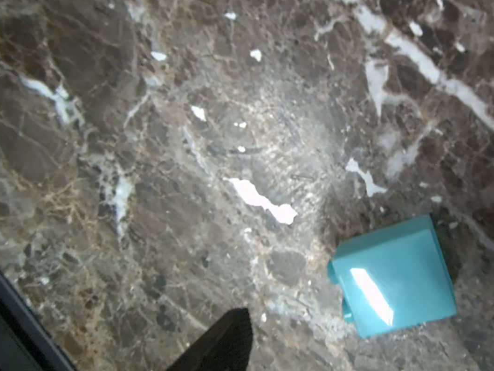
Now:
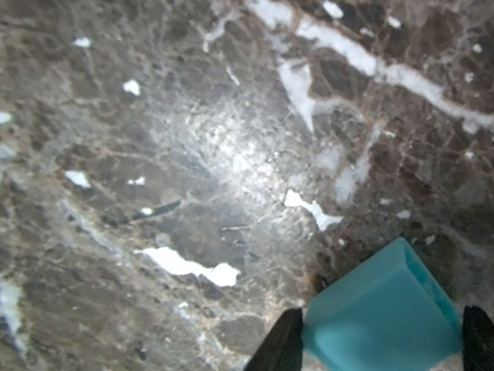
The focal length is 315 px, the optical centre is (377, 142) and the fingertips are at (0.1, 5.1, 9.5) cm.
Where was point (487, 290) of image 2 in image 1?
[492, 280]
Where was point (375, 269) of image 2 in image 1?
[400, 231]
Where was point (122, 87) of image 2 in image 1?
[249, 53]
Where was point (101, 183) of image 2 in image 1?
[214, 120]
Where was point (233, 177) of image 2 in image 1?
[312, 138]
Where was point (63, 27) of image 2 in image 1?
[221, 2]
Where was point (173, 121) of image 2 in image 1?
[279, 86]
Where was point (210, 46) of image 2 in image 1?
[320, 37]
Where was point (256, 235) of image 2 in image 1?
[317, 188]
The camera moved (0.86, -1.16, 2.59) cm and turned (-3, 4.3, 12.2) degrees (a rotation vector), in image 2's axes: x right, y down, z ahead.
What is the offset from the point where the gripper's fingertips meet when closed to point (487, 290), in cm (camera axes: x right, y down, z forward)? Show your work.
In image 1: (492, 280)
Lens distortion: small
Without the rotation = (492, 280) rotated by (3, -4.3, -12.2) degrees = (488, 234)
Shift in y = 234 - 290 = -56 px
Pixels from centre = 234 - 142 = 92 px
Depth = (focal length · move down - pixels from centre · move ahead) / shift = (315 · (-1.16) - 92 · 2.59) / (-56) = (-365.4 - 238.28) / (-56) = -603.68 / (-56) = 10.8 cm
Right of the camera ≈ 3.8 cm
Down from the camera ≈ 4.7 cm
From the fingertips = (right, down, depth) - fingertips = (3.8, 4.7, 10.8) - (0.1, 5.1, 9.5) = (3.7, -0.4, 1.3) cm
Between the fingers? maybe
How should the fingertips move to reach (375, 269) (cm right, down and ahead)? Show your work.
In image 1: (400, 231)
Lens distortion: small
Without the rotation = (400, 231) rotated by (3, -4.3, -12.2) degrees = (393, 209)
Shift in y = 209 - 269 = -60 px
Pixels from centre = 209 - 142 = 67 px
Depth = (focal length · move down - pixels from centre · move ahead) / shift = (315 · (-1.16) - 67 · 2.59) / (-60) = (-365.4 - 173.53) / (-60) = -538.93 / (-60) = 9.0 cm
Right of the camera ≈ 0.0 cm
Down from the camera ≈ 3.4 cm
From the fingertips = (right, down, depth) - fingertips = (0.0, 3.4, 9.0) - (0.1, 5.1, 9.5) = (-0.1, -1.7, -0.5) cm
Between the fingers? maybe
